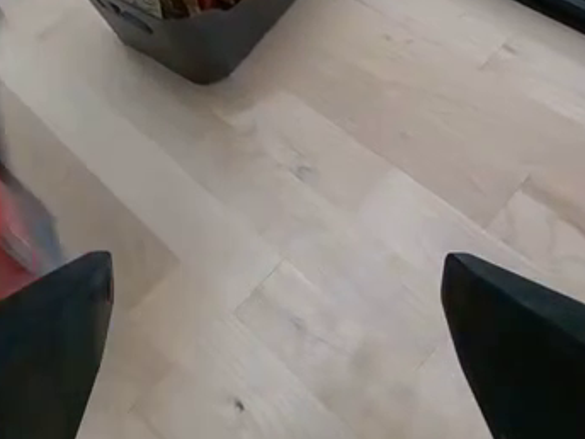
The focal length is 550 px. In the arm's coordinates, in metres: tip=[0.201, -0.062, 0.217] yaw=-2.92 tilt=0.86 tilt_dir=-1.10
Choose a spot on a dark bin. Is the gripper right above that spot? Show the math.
Dark bin: at (208, 39)
Going straight down, the gripper lands at: (353, 389)
Offset right in the picture: about -0.071 m
Offset up in the picture: about 0.215 m
Picture right, in the arm's axes = (cos(yaw), sin(yaw)) = (cos(-2.92), sin(-2.92)) = (-0.976, -0.220)
Picture up, in the arm's axes = (-sin(yaw), cos(yaw)) = (0.220, -0.976)
Move = offset right * picture right + offset up * picture up = -0.071 * (-0.976, -0.220) + 0.215 * (0.220, -0.976) = (0.117, -0.194) m
New position = tip + move = (0.201, -0.062) + (0.117, -0.194) = (0.318, -0.256) m
Distance to move = sqrt(0.117^2 + (-0.194)^2) = 0.227 m
Lined up (within 0.02 m)? 0.227 >= 0.02, so no
